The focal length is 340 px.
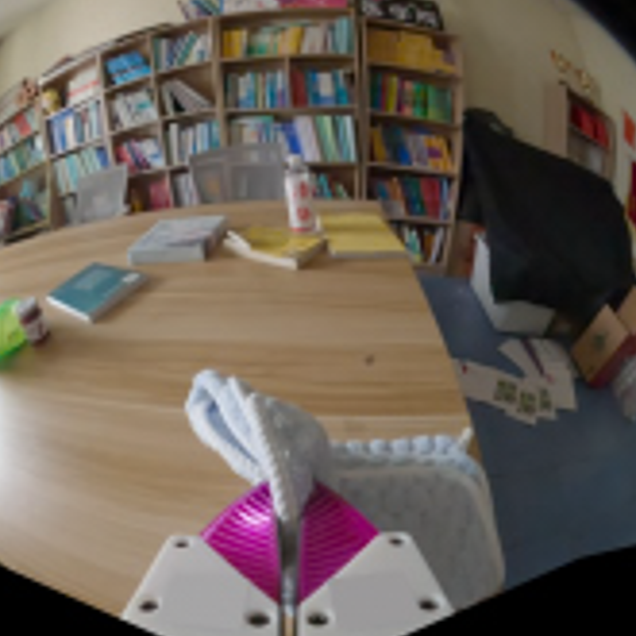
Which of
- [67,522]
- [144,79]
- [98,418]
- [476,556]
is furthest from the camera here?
[144,79]

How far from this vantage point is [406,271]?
28.21 inches

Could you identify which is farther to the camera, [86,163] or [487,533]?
[86,163]

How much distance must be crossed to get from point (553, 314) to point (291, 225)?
1.661m

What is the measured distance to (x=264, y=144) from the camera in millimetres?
1510

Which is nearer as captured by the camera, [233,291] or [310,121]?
[233,291]

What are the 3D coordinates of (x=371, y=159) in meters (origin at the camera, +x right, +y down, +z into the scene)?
(0.348, -0.972, 1.894)

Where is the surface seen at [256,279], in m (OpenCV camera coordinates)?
(-0.123, -0.080, 0.676)

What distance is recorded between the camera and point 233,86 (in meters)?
1.641

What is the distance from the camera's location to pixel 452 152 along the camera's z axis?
1842 mm

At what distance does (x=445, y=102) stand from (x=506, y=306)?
50.45 inches

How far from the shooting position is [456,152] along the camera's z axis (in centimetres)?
180.5

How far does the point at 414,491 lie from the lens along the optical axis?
0.930ft

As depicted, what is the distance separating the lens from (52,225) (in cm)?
186.5

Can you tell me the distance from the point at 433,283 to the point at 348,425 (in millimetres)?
1969

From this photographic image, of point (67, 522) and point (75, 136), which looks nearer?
point (67, 522)

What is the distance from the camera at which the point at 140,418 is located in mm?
385

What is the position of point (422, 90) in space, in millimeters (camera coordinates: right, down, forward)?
(671, -1396, 1621)

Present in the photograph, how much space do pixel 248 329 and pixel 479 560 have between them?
18.28 inches

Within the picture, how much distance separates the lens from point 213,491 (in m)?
0.311

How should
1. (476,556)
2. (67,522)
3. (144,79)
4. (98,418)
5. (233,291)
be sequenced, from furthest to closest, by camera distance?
1. (144,79)
2. (233,291)
3. (98,418)
4. (67,522)
5. (476,556)

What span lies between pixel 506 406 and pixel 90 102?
10.078 ft

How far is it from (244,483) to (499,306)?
181.3cm
